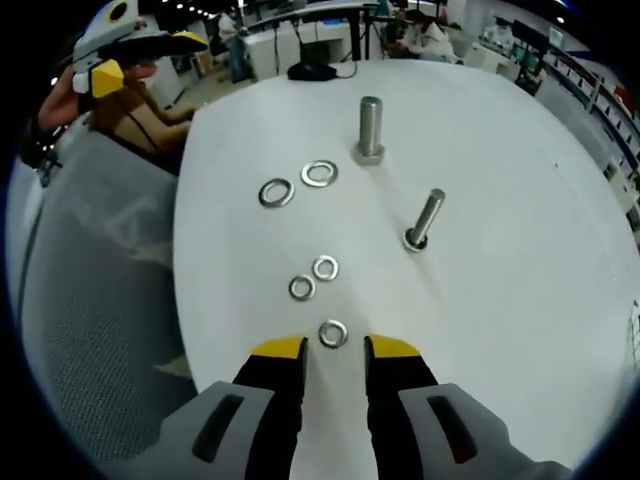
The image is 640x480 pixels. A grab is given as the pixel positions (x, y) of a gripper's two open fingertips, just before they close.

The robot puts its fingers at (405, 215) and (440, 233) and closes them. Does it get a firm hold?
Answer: Yes

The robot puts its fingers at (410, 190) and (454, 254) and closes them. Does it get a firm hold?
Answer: Yes

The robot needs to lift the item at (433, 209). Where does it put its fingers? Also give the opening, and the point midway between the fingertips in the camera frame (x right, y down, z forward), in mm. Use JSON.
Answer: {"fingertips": [[403, 211], [443, 234]], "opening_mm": 31, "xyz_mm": [64, -14, 130]}

